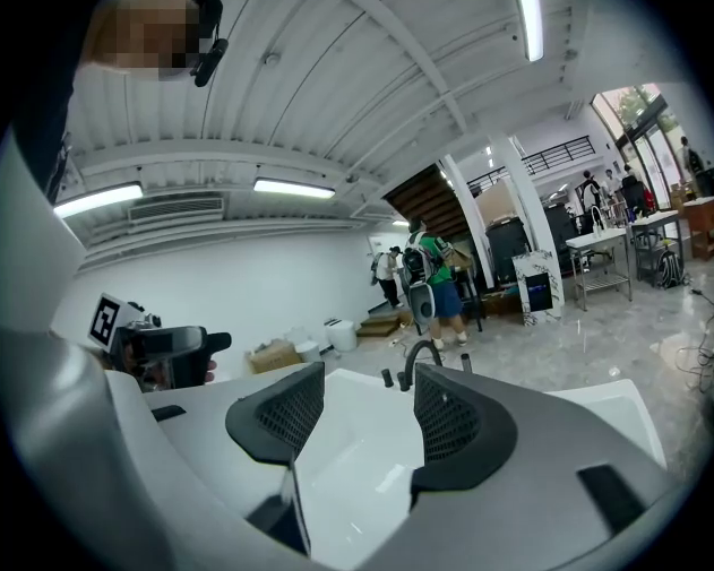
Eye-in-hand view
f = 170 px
Q1. Need depth of the spot at 432,179 from the camera. Reply in plain English.
A1. The camera is 9.5 feet from the spot at 432,179.

Q2. Range to the spot at 444,297? Reply in plain English.
A2. About 5.6 feet from the camera.

Q3. what's the real distance the spout seen at 409,363 to the spot at 432,179
Reply in plain English.
A3. Just about 12.0 feet.

